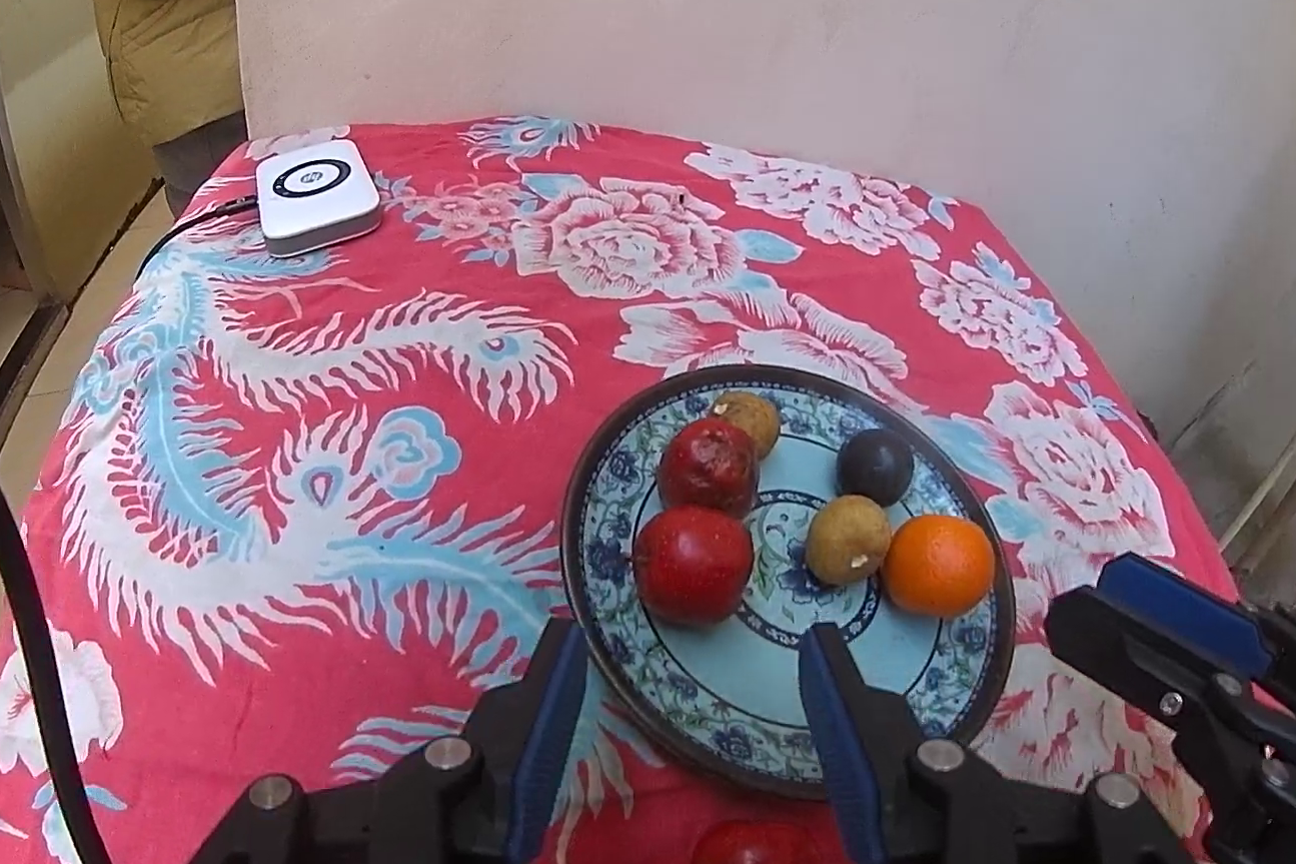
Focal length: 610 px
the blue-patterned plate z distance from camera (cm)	15.6
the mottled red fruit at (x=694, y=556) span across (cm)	3.0
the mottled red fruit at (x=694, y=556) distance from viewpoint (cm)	14.9
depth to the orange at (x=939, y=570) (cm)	16.3
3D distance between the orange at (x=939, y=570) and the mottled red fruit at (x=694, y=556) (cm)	7.2
